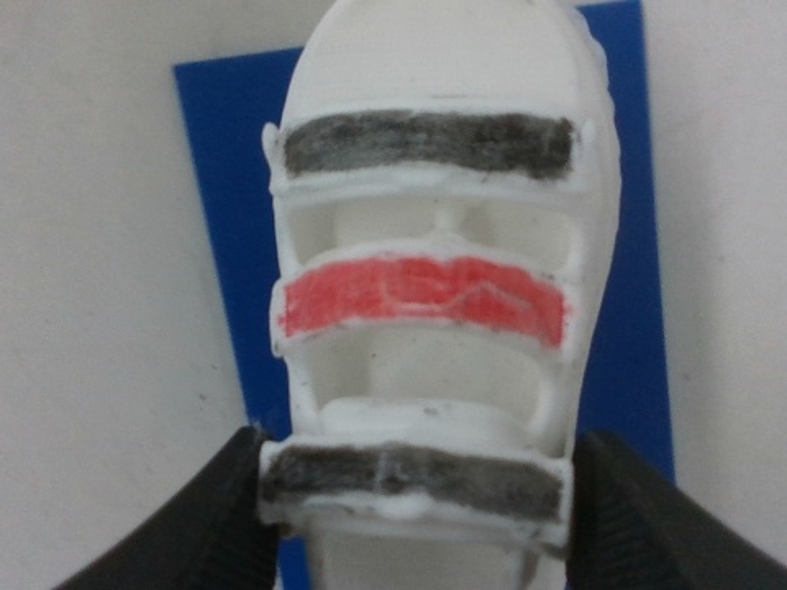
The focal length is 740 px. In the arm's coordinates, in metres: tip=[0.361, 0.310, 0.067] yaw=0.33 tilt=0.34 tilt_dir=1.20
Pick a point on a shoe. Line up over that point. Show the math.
Shoe: at (430, 197)
Where the gripper would land: (415, 498)
Gap right in the image ≈ -0.002 m
Gap up in the image ≈ 0.047 m
Image right, in the arm's axes = (cos(yaw), sin(yaw)) = (cos(0.33), sin(0.33)) = (0.946, 0.324)
Image up, in the arm's axes = (-sin(yaw), cos(yaw)) = (-0.324, 0.946)
Move = gap right · image right + gap up · image up = -0.002 · (0.946, 0.324) + 0.047 · (-0.324, 0.946) = (-0.017, 0.044) m
Target = tip + move = (0.361, 0.310) + (-0.017, 0.044) = (0.344, 0.354) m
Distance to move = √((-0.017)² + 0.044²) = 0.047 m
Lined up to begin with (within 0.02 m)? 0.047 ≥ 0.02, so no
